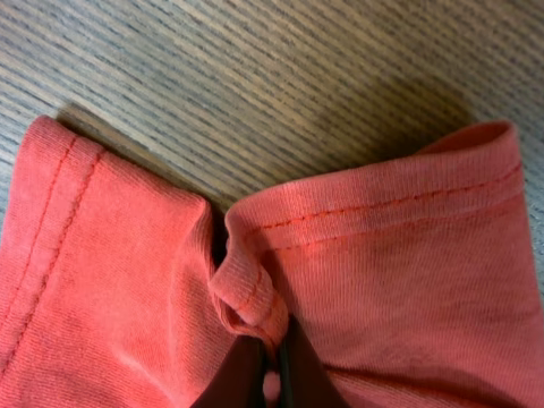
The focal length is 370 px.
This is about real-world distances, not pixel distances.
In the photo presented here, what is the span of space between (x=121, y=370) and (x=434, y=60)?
120 millimetres

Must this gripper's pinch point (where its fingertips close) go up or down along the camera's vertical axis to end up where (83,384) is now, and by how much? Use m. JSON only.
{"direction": "down", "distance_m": 0.022}

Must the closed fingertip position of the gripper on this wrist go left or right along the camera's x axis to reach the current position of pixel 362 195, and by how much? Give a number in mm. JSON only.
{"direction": "right", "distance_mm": 21}

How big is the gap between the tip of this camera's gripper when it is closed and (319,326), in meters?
0.013

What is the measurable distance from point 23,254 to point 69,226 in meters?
0.017

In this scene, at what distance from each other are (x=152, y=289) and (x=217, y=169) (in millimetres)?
39

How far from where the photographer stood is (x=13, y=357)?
0.357 ft

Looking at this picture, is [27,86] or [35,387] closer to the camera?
[27,86]

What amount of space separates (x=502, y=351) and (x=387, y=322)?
33 millimetres

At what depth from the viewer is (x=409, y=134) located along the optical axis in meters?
0.084

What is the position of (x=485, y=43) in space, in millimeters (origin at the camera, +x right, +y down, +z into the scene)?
(45, -33, 76)

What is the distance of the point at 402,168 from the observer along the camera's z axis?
8.0cm

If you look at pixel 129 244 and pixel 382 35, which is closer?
pixel 382 35

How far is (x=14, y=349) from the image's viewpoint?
0.108 m

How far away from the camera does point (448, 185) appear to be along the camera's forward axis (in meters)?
0.081

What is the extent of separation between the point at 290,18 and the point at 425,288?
0.234ft

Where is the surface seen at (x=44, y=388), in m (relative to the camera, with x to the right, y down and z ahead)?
(-0.070, 0.057, 0.113)

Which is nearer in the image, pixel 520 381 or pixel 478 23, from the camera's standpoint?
pixel 478 23

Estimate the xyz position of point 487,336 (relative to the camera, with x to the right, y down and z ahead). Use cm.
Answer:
(5.8, 3.5, 9.7)

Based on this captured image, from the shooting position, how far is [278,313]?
9.0 centimetres

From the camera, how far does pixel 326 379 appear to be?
0.208 feet

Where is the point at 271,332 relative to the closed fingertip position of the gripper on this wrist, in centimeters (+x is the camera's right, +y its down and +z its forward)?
(0.0, -0.4, -1.1)

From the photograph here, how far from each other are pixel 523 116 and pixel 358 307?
0.195 feet

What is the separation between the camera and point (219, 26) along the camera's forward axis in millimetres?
77

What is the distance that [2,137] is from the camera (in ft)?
0.298
